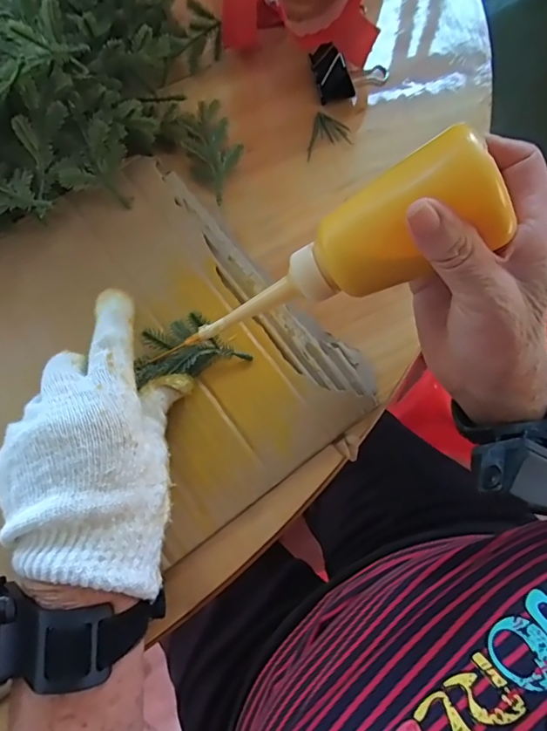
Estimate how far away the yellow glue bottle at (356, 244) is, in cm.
24.3
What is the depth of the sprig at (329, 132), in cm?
38.4
